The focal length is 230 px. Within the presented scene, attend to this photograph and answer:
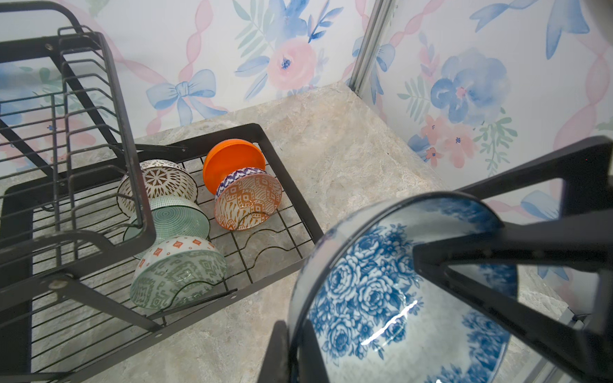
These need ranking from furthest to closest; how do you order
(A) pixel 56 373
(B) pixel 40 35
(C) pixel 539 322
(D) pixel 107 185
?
(D) pixel 107 185 → (B) pixel 40 35 → (A) pixel 56 373 → (C) pixel 539 322

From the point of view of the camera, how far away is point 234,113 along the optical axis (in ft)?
1.916

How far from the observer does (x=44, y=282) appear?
0.422 ft

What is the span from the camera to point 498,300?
0.109 m

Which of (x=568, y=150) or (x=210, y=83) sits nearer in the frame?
(x=568, y=150)

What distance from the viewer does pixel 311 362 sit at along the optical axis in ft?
0.229

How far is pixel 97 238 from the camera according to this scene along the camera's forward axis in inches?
5.17

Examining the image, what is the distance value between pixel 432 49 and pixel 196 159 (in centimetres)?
57.3

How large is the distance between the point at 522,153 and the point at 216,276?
0.606m

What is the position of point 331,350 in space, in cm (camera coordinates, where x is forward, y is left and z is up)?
(12.9, -1.3, -8.3)

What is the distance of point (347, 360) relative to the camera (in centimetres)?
13.0

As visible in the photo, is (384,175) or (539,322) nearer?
(539,322)

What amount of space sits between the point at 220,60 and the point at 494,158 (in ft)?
2.018

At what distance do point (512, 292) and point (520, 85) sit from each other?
49.8cm

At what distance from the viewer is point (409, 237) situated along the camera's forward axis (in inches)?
5.35

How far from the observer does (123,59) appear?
0.398 metres

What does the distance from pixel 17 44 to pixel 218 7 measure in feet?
0.976

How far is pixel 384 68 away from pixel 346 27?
0.153 meters

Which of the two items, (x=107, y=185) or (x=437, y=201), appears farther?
(x=107, y=185)

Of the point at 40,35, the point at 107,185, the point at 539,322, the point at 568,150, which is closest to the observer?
the point at 539,322

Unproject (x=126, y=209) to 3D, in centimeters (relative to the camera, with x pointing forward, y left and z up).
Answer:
(34.1, 27.8, -2.6)

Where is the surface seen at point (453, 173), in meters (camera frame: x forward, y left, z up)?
(0.615, -0.367, 0.040)

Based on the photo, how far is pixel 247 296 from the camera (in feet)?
1.103
